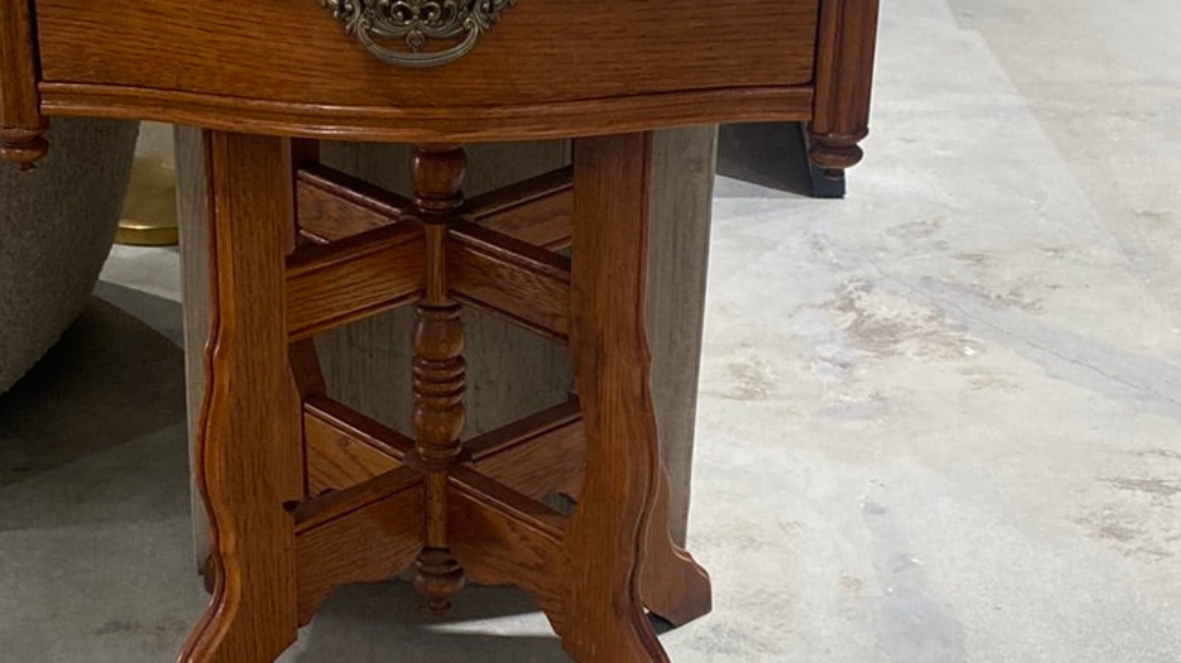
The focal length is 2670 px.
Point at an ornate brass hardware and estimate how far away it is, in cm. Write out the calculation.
Location: (417, 5)
Edges: (320, 5), (515, 2)
Apparent span = √((515 - 320)² + (5 - 2)²) = 195 px
Physical span ≈ 10.9 cm
Distance from the camera = focal length · physical span / apparent span = 2670 · 10.9 / 195 = 149.2 cm
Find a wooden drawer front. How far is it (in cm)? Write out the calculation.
Location: (521, 57)
Edges: (35, 6), (814, 6)
Apparent span = 814 - 35 = 779 px
Physical span ≈ 44.2 cm
Distance from the camera = focal length · physical span / apparent span = 2670 · 44.2 / 779 = 151.5 cm
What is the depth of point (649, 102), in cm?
152.7
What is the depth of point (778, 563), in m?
2.128
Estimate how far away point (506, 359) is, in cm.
206.5
